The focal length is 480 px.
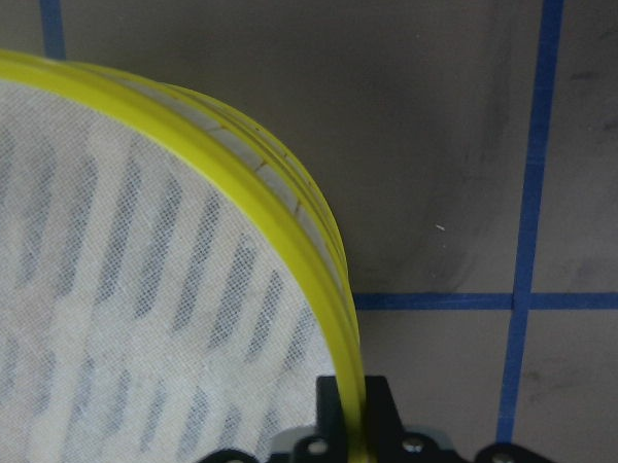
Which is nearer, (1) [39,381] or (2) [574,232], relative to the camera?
(1) [39,381]

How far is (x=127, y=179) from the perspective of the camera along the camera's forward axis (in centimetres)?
15.5

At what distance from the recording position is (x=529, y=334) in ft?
0.880

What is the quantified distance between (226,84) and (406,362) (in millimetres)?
182

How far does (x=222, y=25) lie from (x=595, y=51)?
0.599ft

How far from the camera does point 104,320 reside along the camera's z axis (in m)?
0.171

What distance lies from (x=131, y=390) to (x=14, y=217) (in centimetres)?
7.3

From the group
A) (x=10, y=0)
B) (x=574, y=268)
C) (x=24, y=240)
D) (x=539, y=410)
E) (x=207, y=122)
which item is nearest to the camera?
(x=207, y=122)

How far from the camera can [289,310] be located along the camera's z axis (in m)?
0.165

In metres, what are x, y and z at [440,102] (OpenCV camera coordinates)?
(0.066, -0.065, 0.236)

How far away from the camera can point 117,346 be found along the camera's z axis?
0.569 ft

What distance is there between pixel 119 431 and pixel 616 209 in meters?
0.260

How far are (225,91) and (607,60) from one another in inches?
7.46

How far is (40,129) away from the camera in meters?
0.149

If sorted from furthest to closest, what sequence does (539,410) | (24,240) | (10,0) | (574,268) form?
(539,410) → (574,268) → (10,0) → (24,240)

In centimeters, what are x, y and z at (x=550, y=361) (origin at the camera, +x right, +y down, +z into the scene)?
(13.9, 7.5, 27.2)

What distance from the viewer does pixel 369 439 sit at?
14.0 cm

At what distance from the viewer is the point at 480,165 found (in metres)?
0.244

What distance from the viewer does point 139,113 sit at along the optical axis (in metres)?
0.116

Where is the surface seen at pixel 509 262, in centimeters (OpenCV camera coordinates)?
(10.9, 1.7, 25.7)

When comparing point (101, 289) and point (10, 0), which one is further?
point (10, 0)

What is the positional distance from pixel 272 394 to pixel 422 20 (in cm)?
18.3

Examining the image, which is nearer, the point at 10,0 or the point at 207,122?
the point at 207,122
